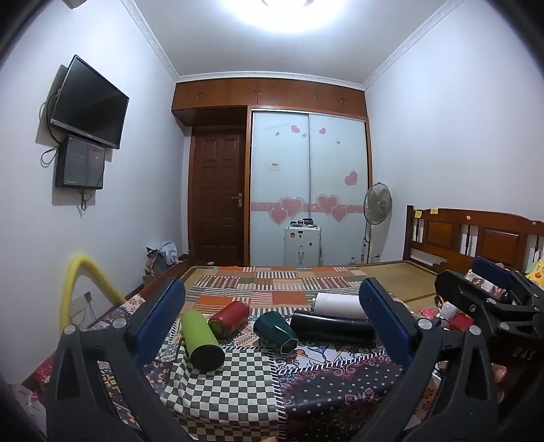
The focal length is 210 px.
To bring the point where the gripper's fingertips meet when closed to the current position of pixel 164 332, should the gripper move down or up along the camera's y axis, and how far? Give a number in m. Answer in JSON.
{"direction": "down", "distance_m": 0.021}

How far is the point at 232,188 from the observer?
9.705 feet

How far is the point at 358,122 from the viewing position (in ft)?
7.805

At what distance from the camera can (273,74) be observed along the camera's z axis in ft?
7.321

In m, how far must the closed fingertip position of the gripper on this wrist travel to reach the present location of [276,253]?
2.348

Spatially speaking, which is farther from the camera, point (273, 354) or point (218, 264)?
point (218, 264)

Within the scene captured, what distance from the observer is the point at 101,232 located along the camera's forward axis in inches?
44.28

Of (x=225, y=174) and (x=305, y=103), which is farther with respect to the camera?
(x=225, y=174)

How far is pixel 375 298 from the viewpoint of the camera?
0.093 meters

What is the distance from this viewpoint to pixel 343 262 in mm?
2473

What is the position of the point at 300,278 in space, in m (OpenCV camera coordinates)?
(0.192, 0.403, 1.376)

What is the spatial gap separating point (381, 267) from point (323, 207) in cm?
108.5

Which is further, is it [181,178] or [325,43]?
[181,178]

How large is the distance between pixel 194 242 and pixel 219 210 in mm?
619

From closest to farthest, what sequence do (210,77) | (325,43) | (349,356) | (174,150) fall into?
(349,356)
(325,43)
(210,77)
(174,150)

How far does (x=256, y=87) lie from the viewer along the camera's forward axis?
2.260m

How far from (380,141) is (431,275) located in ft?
5.446

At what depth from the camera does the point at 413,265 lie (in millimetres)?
1505

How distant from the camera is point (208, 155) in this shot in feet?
9.567

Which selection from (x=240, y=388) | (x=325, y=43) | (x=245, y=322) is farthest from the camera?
(x=325, y=43)

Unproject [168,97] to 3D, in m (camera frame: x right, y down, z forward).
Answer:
(-1.289, -1.501, 2.027)

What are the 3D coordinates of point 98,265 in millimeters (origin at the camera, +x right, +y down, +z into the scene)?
(-1225, 324, 1063)

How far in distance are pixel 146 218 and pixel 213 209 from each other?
47.00 inches

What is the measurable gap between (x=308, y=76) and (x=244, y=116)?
3.360ft

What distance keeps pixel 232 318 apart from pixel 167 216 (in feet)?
7.641

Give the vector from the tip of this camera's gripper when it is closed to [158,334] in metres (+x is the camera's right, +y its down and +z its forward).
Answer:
(-0.053, 0.019, -0.054)

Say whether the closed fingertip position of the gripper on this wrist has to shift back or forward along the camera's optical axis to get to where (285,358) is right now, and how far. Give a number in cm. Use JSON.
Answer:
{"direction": "forward", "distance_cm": 22.3}
